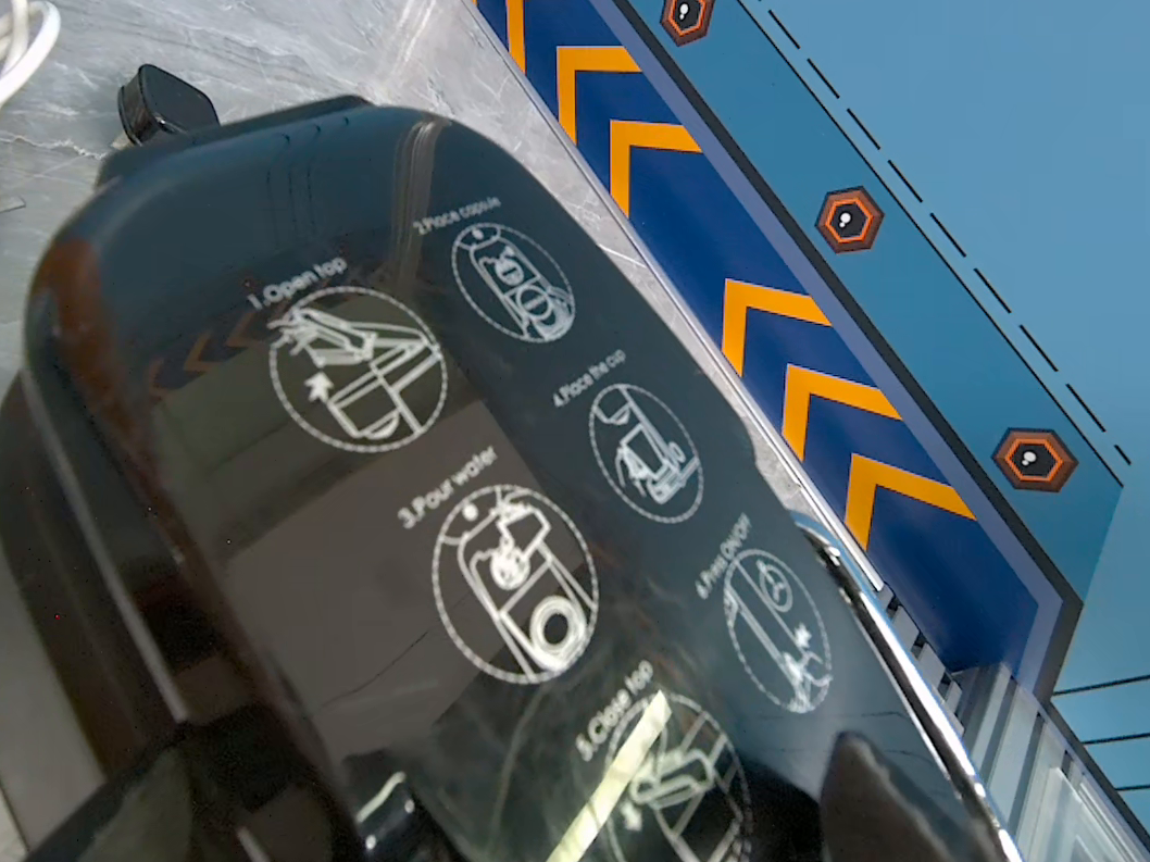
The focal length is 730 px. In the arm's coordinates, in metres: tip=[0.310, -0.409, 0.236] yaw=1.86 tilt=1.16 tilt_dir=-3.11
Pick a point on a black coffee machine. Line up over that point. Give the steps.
Black coffee machine: pixel (447, 458)
Going straight down, the gripper lands at: (509, 775)
Gap right in the picture ≈ -0.017 m
Gap up in the picture ≈ 0.034 m
Picture right, in the arm's axes = (cos(yaw), sin(yaw)) = (cos(1.86), sin(1.86)) = (-0.285, 0.958)
Picture up, in the arm's axes = (-sin(yaw), cos(yaw)) = (-0.958, -0.285)
Move = gap right × picture right + gap up × picture up = -0.017 × (-0.285, 0.958) + 0.034 × (-0.958, -0.285) = (-0.028, -0.026) m
Goal = tip + move = (0.310, -0.409) + (-0.028, -0.026) = (0.282, -0.435) m
Distance to move = √((-0.028)² + (-0.026)²) = 0.038 m
Lined up already (within 0.02 m)? 0.038 ≥ 0.02, so no
